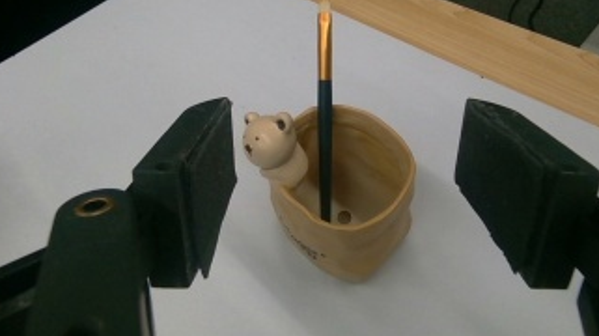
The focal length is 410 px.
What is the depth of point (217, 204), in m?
0.090
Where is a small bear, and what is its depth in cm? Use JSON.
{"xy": [275, 154], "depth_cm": 19.3}
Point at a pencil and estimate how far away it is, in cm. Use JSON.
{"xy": [325, 12], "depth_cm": 21.1}
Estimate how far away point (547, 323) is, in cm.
21.5
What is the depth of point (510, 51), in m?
0.373
